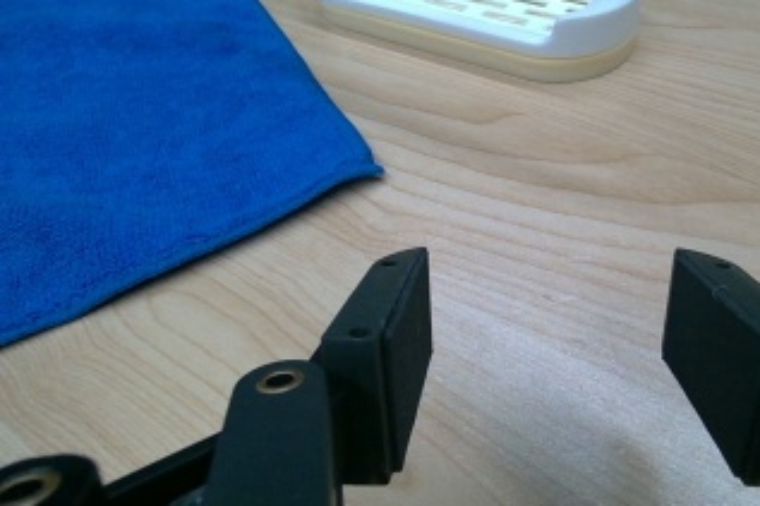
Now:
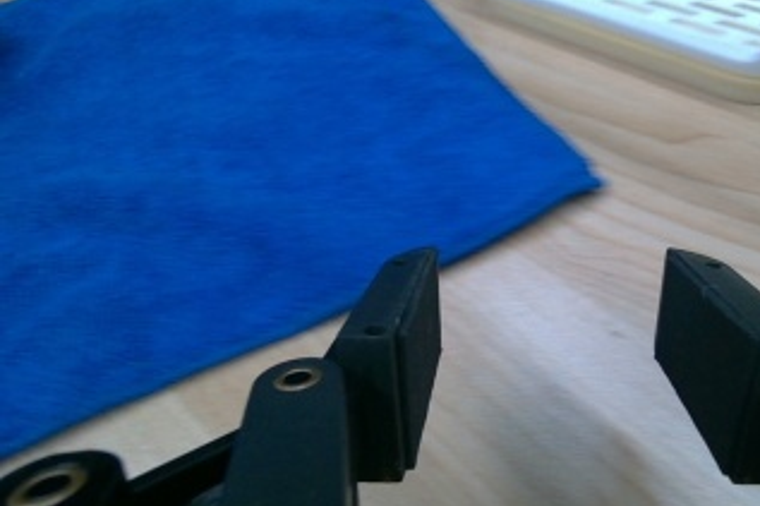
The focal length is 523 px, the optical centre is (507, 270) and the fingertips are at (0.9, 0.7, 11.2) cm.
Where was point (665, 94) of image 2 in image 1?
[480, 81]
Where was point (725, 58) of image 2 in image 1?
[523, 43]
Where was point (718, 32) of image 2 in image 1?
[524, 21]
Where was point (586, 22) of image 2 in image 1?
[407, 22]
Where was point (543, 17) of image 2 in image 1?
[371, 21]
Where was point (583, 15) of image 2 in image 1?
[405, 16]
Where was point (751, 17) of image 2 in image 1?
[555, 5]
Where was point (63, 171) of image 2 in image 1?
out of view
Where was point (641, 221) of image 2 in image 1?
[443, 195]
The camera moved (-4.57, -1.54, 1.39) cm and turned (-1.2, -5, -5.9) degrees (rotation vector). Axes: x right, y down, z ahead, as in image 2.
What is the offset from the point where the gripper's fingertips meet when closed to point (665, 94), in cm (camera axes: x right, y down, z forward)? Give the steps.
Same point in image 1: (480, 81)
Lens distortion: small
Corrected for the turn = (480, 81) rotated by (1.2, 5, 5.9) degrees = (546, 69)
Shift in x = 546 − 665 = -119 px
Pixels from centre = 546 − 507 = 39 px
Depth = (focal length × move right − pixels from centre × move ahead) ÷ shift = (523 × (-4.57) − 39 × 1.39) ÷ (-119) = (-2390.11 − 54.21) ÷ (-119) = -2444.32 ÷ (-119) = 20.5 cm
Right of the camera = (x − centre x) × depth ÷ focal length = (665 − 507) × 20.5 ÷ 523 = 6.2 cm
Down from the camera = (y − centre y) × depth ÷ focal length = (94 − 270) × 20.5 ÷ 523 = -6.9 cm
Offset = (right, down, depth) − fingertips = (6.2, -6.9, 20.5) − (0.9, 0.7, 11.2) = (5.3, -7.6, 9.3) cm
Is that point where the fingertips would close? no
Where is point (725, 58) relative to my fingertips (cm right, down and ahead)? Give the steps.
Same point in image 1: (523, 43)
Lens distortion: small
Corrected for the turn = (523, 43) rotated by (1.2, 5, 5.9) degrees = (594, 33)
Shift in x = 594 − 725 = -131 px
Pixels from centre = 594 − 507 = 87 px
Depth = (focal length × move right − pixels from centre × move ahead) ÷ shift = (523 × (-4.57) − 87 × 1.39) ÷ (-131) = (-2390.11 − 120.93) ÷ (-131) = -2511.04 ÷ (-131) = 19.2 cm
Right of the camera = (x − centre x) × depth ÷ focal length = (725 − 507) × 19.2 ÷ 523 = 8.0 cm
Down from the camera = (y − centre y) × depth ÷ focal length = (58 − 270) × 19.2 ÷ 523 = -7.8 cm
Offset = (right, down, depth) − fingertips = (8.0, -7.8, 19.2) − (0.9, 0.7, 11.2) = (7.1, -8.5, 8.0) cm
Is that point where the fingertips would close? no
